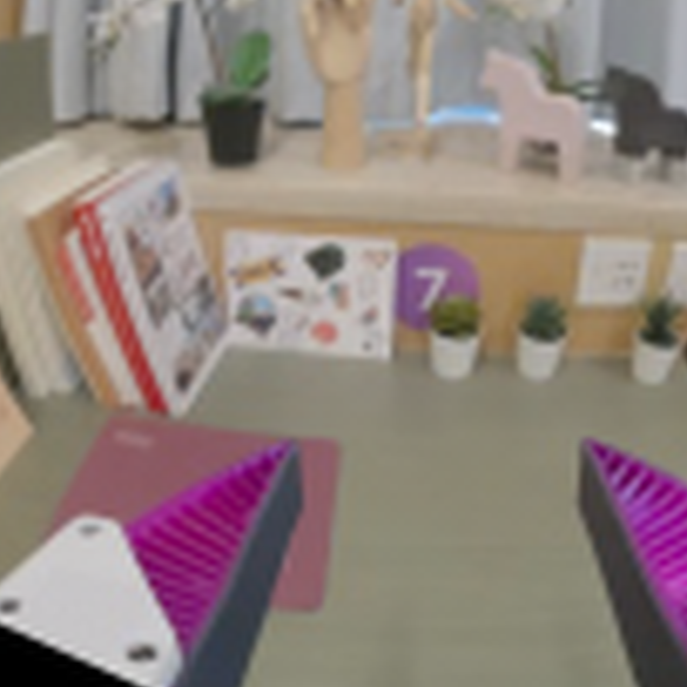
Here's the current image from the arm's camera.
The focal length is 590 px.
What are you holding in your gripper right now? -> Nothing, it's empty
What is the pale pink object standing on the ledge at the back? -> A horse figurine
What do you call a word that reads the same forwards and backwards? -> A palindrome
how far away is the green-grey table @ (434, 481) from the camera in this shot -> About 56.5 cm
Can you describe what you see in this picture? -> Two gripper fingers with magenta ribbed inner sides reach over a green-grey table with a dusky pink mat, leaning books, a sheet of pictures and small potted plants, while a ledge behind holds a wooden hand, a wooden figure and horse figurines.
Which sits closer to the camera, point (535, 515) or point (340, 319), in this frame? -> Point (535, 515)
